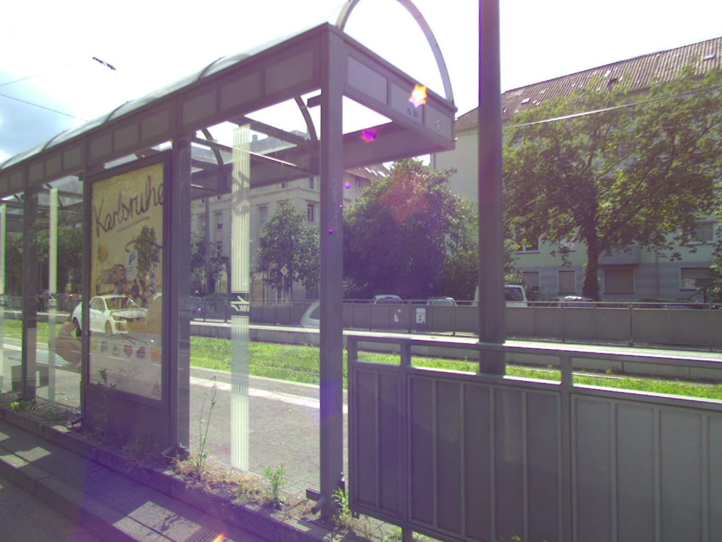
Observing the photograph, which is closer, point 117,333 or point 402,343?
point 402,343

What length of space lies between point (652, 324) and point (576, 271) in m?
26.7

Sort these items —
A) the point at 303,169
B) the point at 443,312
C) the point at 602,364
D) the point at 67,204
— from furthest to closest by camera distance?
the point at 443,312
the point at 602,364
the point at 67,204
the point at 303,169

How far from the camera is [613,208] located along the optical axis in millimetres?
23214

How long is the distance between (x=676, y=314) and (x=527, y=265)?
28.0 m

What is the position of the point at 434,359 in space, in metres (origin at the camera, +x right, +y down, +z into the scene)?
(1.55, 1.85, 11.19)

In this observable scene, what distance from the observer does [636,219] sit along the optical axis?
80.4 ft

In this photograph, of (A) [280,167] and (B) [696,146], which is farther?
(B) [696,146]

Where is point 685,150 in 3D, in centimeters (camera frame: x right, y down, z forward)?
(1290, -470, 2193)

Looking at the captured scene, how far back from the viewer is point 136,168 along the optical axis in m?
3.74

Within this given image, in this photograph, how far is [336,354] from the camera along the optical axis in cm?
1176

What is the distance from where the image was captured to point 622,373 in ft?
32.1

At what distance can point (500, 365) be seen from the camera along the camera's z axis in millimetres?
10202

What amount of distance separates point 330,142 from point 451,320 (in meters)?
12.4

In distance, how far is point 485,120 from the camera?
2329mm

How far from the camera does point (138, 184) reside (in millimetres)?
3728

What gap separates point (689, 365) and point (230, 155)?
370 inches

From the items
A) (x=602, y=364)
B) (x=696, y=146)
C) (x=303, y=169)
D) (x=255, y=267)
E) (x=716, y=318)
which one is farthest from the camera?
(x=696, y=146)

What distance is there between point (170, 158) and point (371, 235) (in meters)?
24.9

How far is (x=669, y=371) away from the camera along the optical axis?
9.64 m

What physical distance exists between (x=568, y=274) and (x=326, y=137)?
3802 centimetres

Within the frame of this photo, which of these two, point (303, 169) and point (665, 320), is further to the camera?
point (665, 320)

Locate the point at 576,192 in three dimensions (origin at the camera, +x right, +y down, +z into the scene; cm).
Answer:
(882, -313, 2211)
